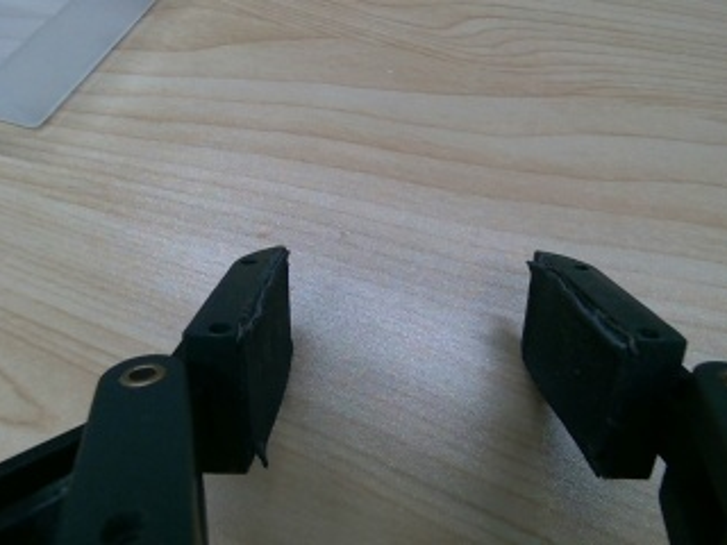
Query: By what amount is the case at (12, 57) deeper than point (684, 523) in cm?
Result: 9.5 cm
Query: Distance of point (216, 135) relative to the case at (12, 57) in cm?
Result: 7.7 cm
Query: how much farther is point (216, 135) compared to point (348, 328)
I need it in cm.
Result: 2.8 cm
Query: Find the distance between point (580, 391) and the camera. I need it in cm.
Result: 7.5 cm
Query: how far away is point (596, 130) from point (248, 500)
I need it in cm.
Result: 13.2 cm
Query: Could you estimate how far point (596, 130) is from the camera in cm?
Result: 14.2 cm
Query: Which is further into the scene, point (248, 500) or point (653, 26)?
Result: point (653, 26)
